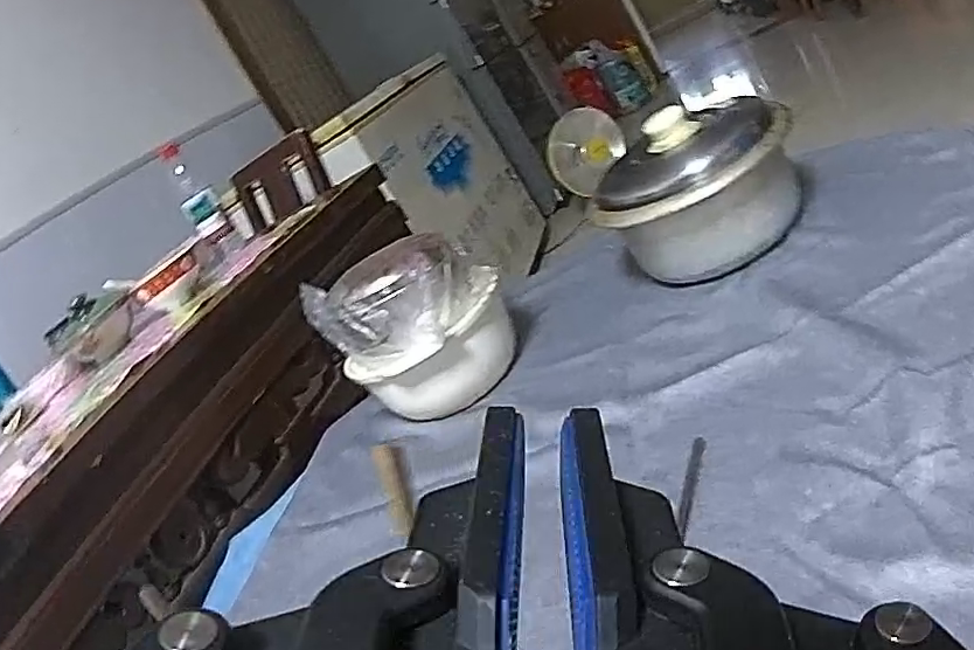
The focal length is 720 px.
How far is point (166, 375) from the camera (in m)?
0.661
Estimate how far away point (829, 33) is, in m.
3.483
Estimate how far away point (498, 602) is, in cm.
7.7
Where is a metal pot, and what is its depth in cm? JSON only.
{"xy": [708, 192], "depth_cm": 58.9}
